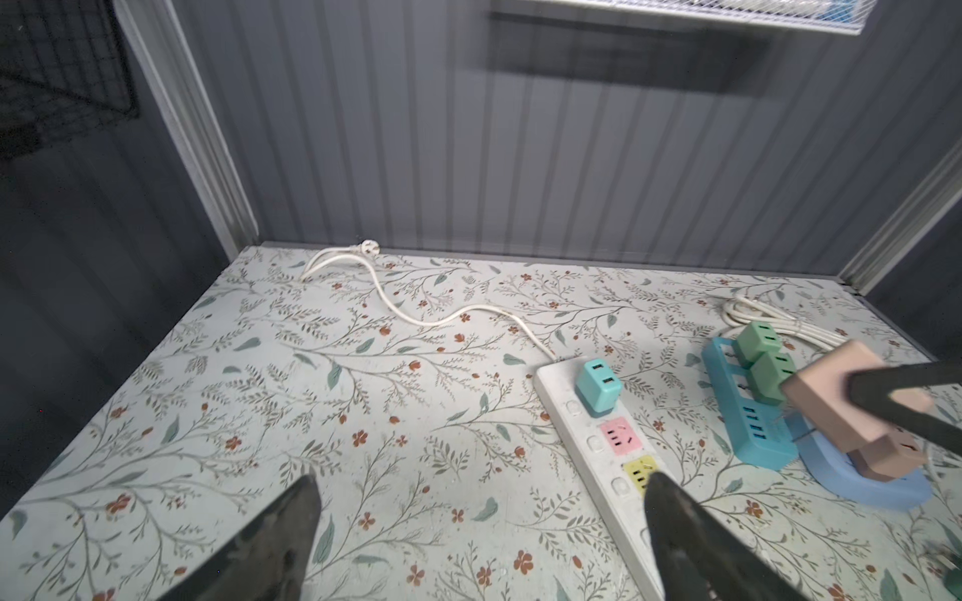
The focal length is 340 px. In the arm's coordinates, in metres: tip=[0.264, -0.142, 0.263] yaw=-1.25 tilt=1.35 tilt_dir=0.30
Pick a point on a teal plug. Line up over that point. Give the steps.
Teal plug: pixel (599, 386)
Spot straight below the gripper: below the picture
Offset right in the picture ≈ 0.138 m
Offset up in the picture ≈ 0.171 m
Picture right, in the arm's axes = (cos(yaw), sin(yaw)) = (cos(-1.25), sin(-1.25)) = (0.315, -0.949)
Picture up, in the arm's axes = (-sin(yaw), cos(yaw)) = (0.949, 0.315)
Move = offset right × picture right + offset up × picture up = 0.138 × (0.315, -0.949) + 0.171 × (0.949, 0.315) = (0.206, -0.077) m
Goal = tip + move = (0.264, -0.142) + (0.206, -0.077) = (0.470, -0.219) m
Distance to move = √(0.206² + (-0.077)²) = 0.220 m
Already lined up (within 0.02 m)? 0.220 ≥ 0.02, so no
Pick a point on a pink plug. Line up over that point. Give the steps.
Pink plug: pixel (832, 401)
Spot straight below the gripper: below the picture
Offset right in the picture ≈ 0.197 m
Offset up in the picture ≈ 0.065 m
Picture right, in the arm's axes = (cos(yaw), sin(yaw)) = (cos(-1.25), sin(-1.25)) = (0.315, -0.949)
Picture up, in the arm's axes = (-sin(yaw), cos(yaw)) = (0.949, 0.315)
Move = offset right × picture right + offset up × picture up = 0.197 × (0.315, -0.949) + 0.065 × (0.949, 0.315) = (0.124, -0.166) m
Goal = tip + move = (0.264, -0.142) + (0.124, -0.166) = (0.388, -0.308) m
Distance to move = √(0.124² + (-0.166)²) = 0.207 m
Already lined up (within 0.02 m)? 0.207 ≥ 0.02, so no
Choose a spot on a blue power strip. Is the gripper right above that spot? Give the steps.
Blue power strip: pixel (740, 411)
Spot straight below the gripper: below the picture
Offset right in the picture ≈ 0.320 m
Offset up in the picture ≈ 0.179 m
Picture right, in the arm's axes = (cos(yaw), sin(yaw)) = (cos(-1.25), sin(-1.25)) = (0.315, -0.949)
Picture up, in the arm's axes = (-sin(yaw), cos(yaw)) = (0.949, 0.315)
Move = offset right × picture right + offset up × picture up = 0.320 × (0.315, -0.949) + 0.179 × (0.949, 0.315) = (0.271, -0.247) m
Goal = tip + move = (0.264, -0.142) + (0.271, -0.247) = (0.535, -0.389) m
Distance to move = √(0.271² + (-0.247)²) = 0.367 m
Lined up (within 0.02 m)? 0.367 ≥ 0.02, so no
